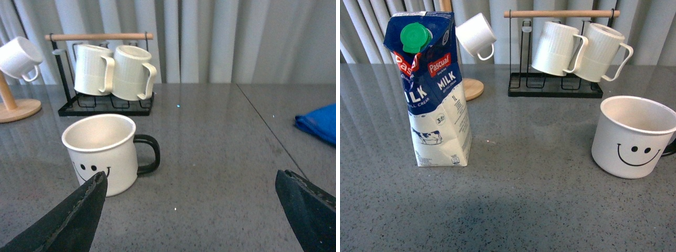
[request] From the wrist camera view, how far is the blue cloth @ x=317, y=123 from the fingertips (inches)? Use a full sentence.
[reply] Measured at the fingertips, my distance to the blue cloth @ x=317, y=123 is 17.2 inches.
